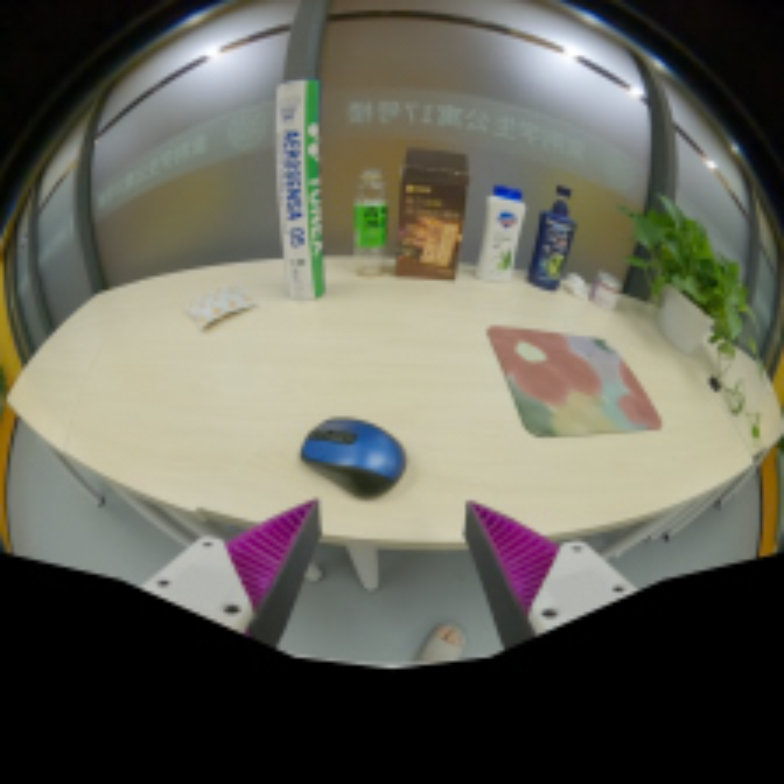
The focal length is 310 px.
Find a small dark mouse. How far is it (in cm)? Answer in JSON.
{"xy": [362, 460], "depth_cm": 23.5}
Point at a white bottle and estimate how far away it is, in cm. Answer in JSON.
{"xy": [505, 218], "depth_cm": 47.8}
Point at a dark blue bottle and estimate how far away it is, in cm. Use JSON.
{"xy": [558, 229], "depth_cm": 48.0}
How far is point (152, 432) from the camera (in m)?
0.276
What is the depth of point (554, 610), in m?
0.060
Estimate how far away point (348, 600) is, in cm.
76.7
